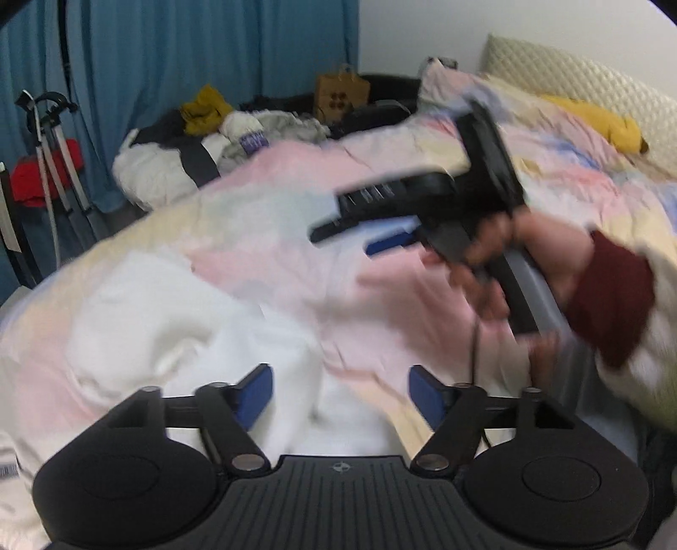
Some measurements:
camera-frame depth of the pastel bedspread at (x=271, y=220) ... 55.9 centimeters
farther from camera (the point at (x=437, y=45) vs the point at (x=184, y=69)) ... the point at (x=437, y=45)
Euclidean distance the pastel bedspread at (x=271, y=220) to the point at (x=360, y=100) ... 147.4 centimeters
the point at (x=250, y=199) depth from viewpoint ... 60.3 centimeters
